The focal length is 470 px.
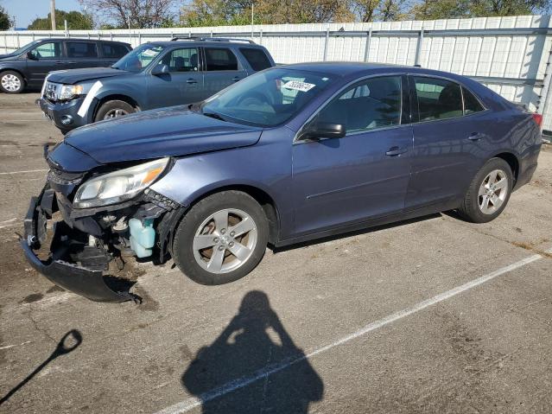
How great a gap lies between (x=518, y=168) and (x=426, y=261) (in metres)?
1.93

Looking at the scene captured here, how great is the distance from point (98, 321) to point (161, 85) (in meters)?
6.22

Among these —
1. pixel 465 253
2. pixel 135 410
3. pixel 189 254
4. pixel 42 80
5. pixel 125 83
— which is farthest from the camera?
pixel 42 80

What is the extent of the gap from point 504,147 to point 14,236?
199 inches

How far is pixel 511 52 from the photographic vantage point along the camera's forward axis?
10.0 meters

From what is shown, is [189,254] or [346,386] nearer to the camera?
[346,386]

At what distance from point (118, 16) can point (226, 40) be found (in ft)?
95.4

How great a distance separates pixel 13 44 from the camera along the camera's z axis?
82.8 ft

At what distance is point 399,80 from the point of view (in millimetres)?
4371

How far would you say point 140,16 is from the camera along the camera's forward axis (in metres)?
34.8

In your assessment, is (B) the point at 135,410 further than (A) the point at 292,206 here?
No

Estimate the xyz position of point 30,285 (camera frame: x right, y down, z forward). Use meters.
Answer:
(-1.88, 0.60, 3.58)

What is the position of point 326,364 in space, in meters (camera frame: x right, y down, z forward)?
(0.30, 0.95, 2.83)

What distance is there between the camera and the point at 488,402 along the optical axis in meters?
2.58

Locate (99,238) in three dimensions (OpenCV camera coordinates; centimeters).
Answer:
(-126, 22, 333)

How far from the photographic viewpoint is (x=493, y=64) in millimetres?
10381

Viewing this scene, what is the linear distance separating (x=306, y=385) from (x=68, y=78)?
23.8 ft

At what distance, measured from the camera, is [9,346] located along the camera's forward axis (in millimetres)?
2858

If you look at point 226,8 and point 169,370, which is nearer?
point 169,370

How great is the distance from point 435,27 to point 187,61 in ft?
20.7

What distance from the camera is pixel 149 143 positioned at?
3384 mm

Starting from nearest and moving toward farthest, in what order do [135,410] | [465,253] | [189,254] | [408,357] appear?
[135,410]
[408,357]
[189,254]
[465,253]

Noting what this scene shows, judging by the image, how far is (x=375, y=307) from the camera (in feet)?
11.5
